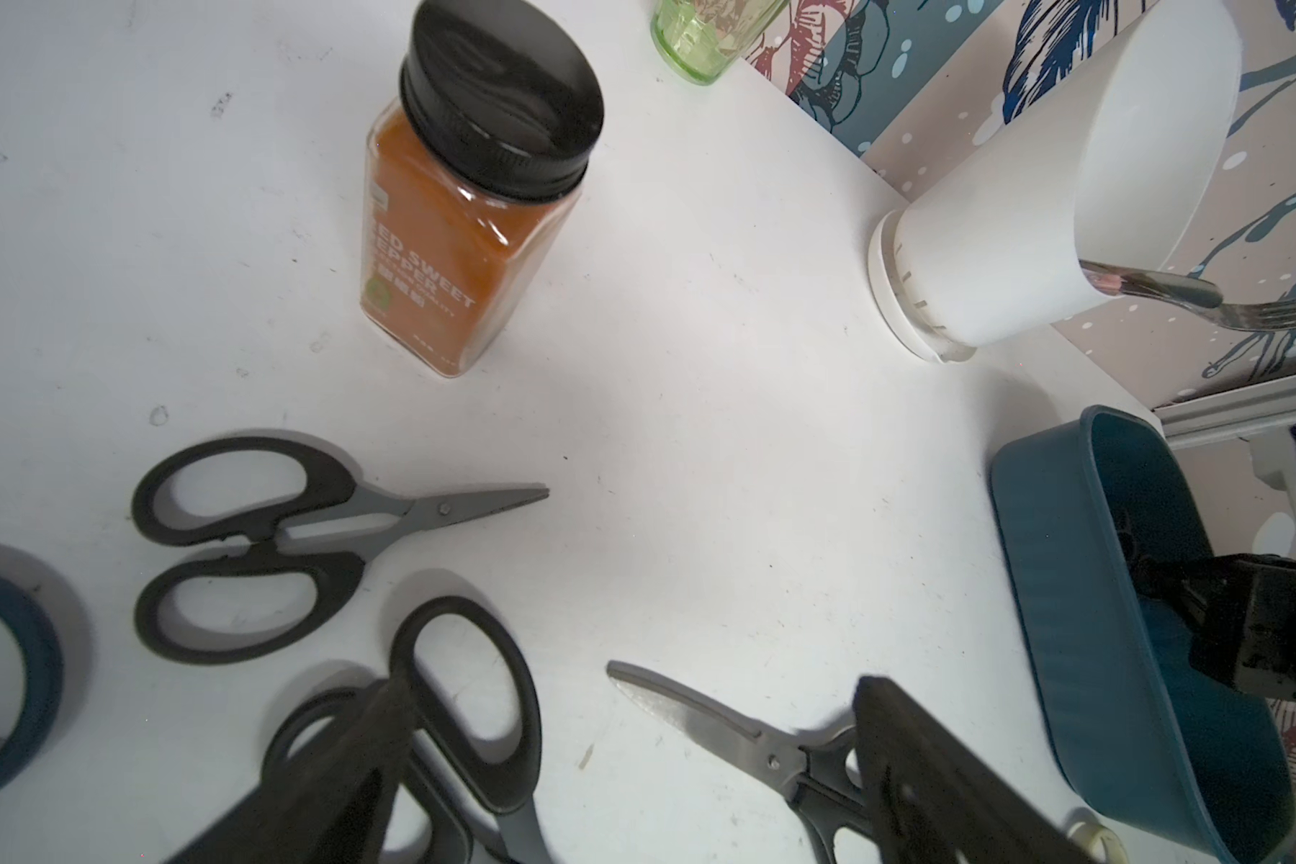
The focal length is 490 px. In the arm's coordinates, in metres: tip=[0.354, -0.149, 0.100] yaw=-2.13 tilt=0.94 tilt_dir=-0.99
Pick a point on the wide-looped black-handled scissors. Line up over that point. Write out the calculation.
Wide-looped black-handled scissors: at (333, 559)
Spot straight below the gripper: (512, 664)
Error right in the image ~ -0.057 m
Error up in the image ~ 0.029 m
Image right, in the arm's axes = (cos(yaw), sin(yaw)) = (cos(-2.13), sin(-2.13)) = (-0.531, -0.848)
Image up, in the arm's axes = (-sin(yaw), cos(yaw)) = (0.848, -0.531)
Move = error right * image right + error up * image up = -0.057 * (-0.531, -0.848) + 0.029 * (0.848, -0.531) = (0.055, 0.033) m
Target = tip + move = (0.354, -0.149) + (0.055, 0.033) = (0.409, -0.116) m
Length of the move = sqrt(0.055**2 + 0.033**2) = 0.064 m
Lined up before the move (within 0.02 m)? 0.064 >= 0.02, so no
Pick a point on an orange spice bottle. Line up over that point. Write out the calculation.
Orange spice bottle: at (481, 145)
Spot straight below the gripper: (512, 664)
Error right in the image ~ -0.043 m
Error up in the image ~ 0.099 m
Image right, in the arm's axes = (cos(yaw), sin(yaw)) = (cos(-2.13), sin(-2.13)) = (-0.531, -0.848)
Image up, in the arm's axes = (-sin(yaw), cos(yaw)) = (0.848, -0.531)
Move = error right * image right + error up * image up = -0.043 * (-0.531, -0.848) + 0.099 * (0.848, -0.531) = (0.107, -0.016) m
Target = tip + move = (0.354, -0.149) + (0.107, -0.016) = (0.461, -0.165) m
Length of the move = sqrt(0.107**2 + (-0.016)**2) = 0.108 m
Lined up before the move (within 0.02 m)? 0.108 >= 0.02, so no
